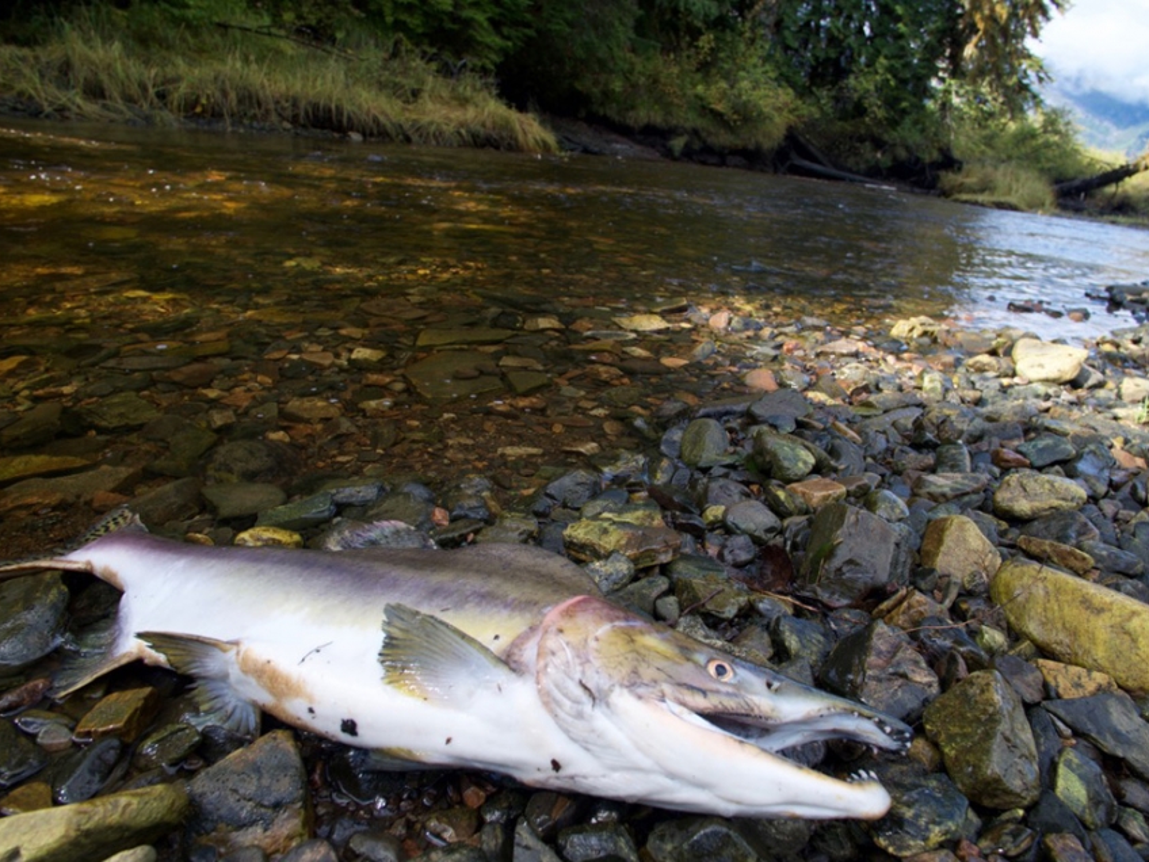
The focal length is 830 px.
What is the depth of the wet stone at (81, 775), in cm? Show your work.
Opposite edges: (51, 789), (123, 749)
Physical span ≈ 4.0 cm
Span in the image = √((123 - 51)² + (789 - 749)²) = 82 px
Depth = focal length · physical span / span in the image = 830 · 4.0 / 82 = 40.5 cm
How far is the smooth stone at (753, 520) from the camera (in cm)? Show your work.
Opposite edges: (725, 509), (781, 530)
Physical span ≈ 4.6 cm
Span in the image = √((781 - 725)² + (530 - 509)²) = 60 px
Depth = focal length · physical span / span in the image = 830 · 4.6 / 60 = 63.6 cm
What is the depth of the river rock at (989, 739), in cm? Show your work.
Opposite edges: (956, 682), (1025, 808)
Physical span ≈ 7.3 cm
Span in the image = √((1025 - 956)² + (808 - 682)²) = 144 px
Depth = focal length · physical span / span in the image = 830 · 7.3 / 144 = 42.1 cm
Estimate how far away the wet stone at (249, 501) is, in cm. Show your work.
Opposite edges: (207, 502), (286, 497)
Physical span ≈ 6.1 cm
Span in the image = √((286 - 207)² + (502 - 497)²) = 79 px
Depth = focal length · physical span / span in the image = 830 · 6.1 / 79 = 64.1 cm
